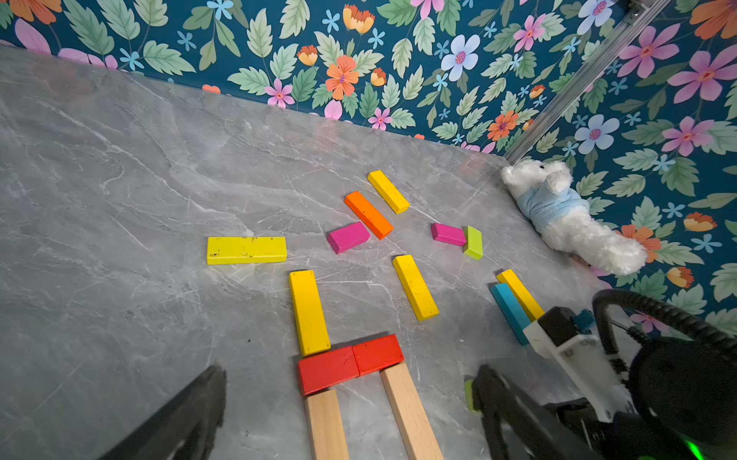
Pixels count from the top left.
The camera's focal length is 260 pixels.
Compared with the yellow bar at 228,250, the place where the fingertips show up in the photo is lower.
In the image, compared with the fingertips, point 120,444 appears lower.
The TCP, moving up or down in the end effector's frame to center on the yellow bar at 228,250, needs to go 0.07 meters down.
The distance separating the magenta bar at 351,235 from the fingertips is 0.29 meters.
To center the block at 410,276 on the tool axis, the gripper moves 0.08 meters to the right and 0.14 meters down.
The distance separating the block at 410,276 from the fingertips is 0.29 meters.
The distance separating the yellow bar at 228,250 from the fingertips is 0.26 meters.
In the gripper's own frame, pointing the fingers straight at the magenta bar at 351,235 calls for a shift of 0.01 meters to the left and 0.09 meters down.
